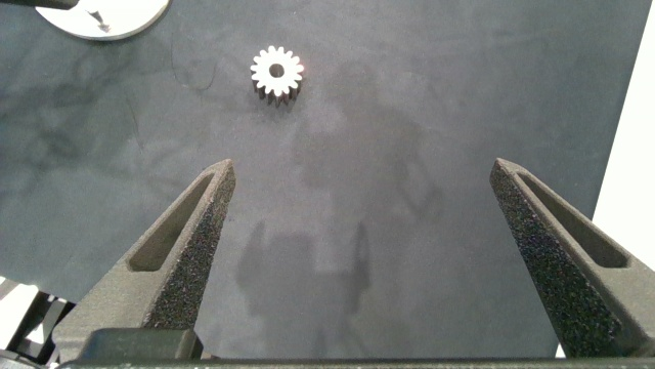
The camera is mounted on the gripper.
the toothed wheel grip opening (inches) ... 1.9
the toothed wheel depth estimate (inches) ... 13.1
